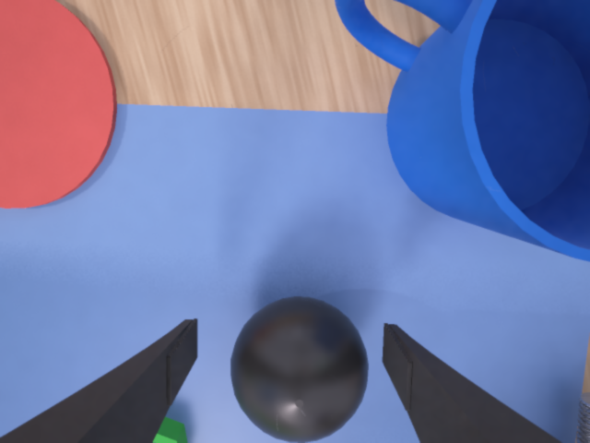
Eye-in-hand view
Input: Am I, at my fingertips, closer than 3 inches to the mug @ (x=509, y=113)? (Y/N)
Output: N.
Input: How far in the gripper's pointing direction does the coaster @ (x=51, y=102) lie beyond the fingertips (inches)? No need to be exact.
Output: 1 inch.
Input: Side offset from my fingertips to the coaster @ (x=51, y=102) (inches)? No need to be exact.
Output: 4 inches to the left.
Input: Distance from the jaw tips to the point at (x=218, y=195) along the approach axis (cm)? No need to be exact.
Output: 3 centimetres.
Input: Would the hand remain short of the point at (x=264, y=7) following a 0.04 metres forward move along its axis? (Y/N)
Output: N.
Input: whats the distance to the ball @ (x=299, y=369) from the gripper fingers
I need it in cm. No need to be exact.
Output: 2 centimetres.
